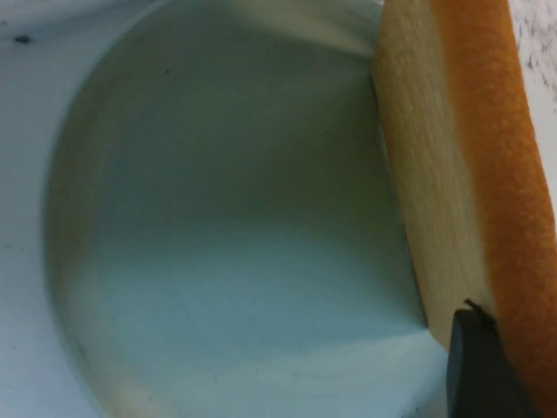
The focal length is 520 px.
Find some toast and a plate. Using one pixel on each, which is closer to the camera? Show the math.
Toast: pixel (470, 175), depth ≈ 10.6 cm
Plate: pixel (210, 231), depth ≈ 15.7 cm
Depths: 10.6 < 15.7
Closer to the camera: toast
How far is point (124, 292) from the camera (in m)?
0.142
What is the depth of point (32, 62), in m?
0.144
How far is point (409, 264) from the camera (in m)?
0.193
